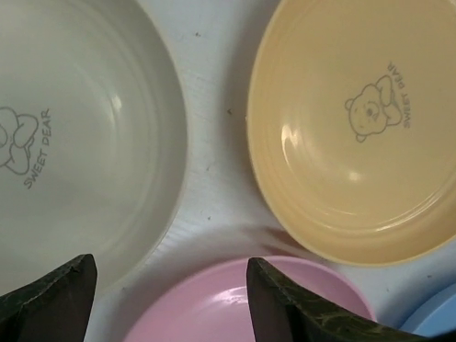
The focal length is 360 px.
Prompt: Measure the sideways offset of the yellow plate seen at 364,119 from the jaws.
A: left 0.123 m
B: right 0.123 m
Response: B

Prompt: Do you know how far the fingertips are from the blue plate seen at 453,308?
A: 0.275 m
B: 0.183 m
C: 0.081 m
D: 0.121 m
Response: A

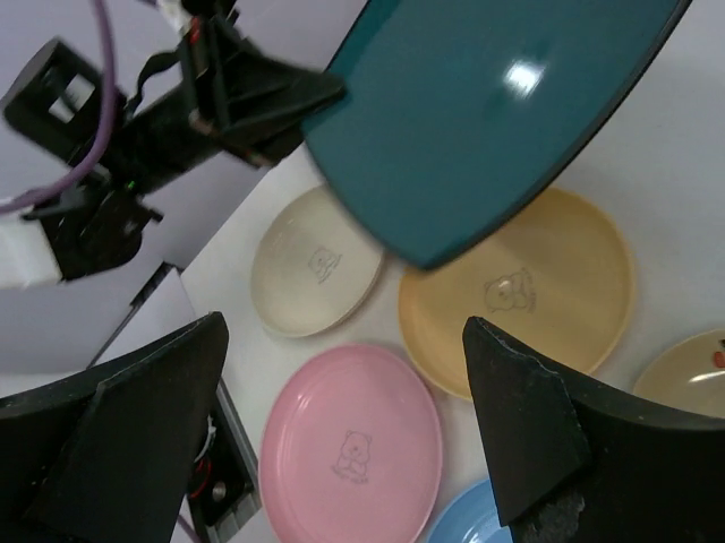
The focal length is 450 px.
Prompt: Measure the sideways offset of the blue plate seen at 469,519 from the jaws.
A: left 0.087 m
B: right 0.087 m
Response: B

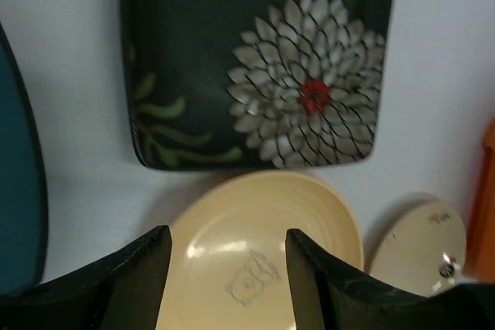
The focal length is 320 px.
Prompt: Measure the sideways offset of the blue plate seen at 14,193 from the jaws.
A: left 0.119 m
B: right 0.119 m
Response: A

